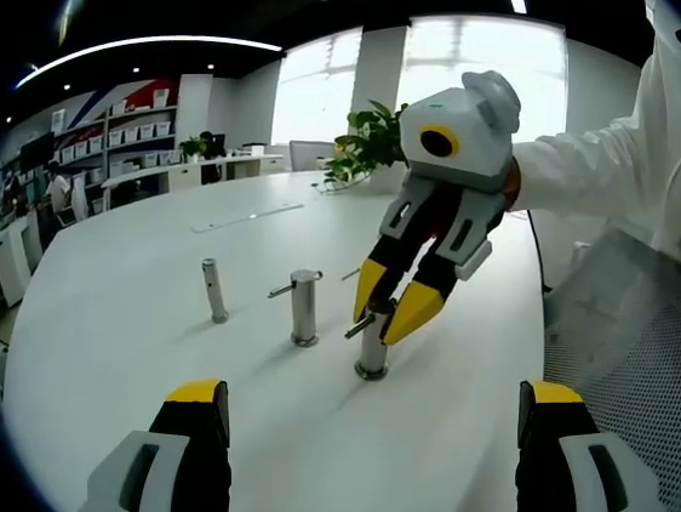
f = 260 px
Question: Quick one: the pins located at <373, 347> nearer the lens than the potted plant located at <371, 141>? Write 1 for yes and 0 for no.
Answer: 1

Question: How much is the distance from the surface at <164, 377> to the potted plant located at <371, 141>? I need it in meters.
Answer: about 0.917 m

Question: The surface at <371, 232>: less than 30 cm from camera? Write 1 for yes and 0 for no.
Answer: 0

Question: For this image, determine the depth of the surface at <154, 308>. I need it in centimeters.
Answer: about 23.6 cm

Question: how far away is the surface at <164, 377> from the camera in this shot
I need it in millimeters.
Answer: about 158 mm

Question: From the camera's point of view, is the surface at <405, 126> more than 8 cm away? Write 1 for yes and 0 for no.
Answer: 1

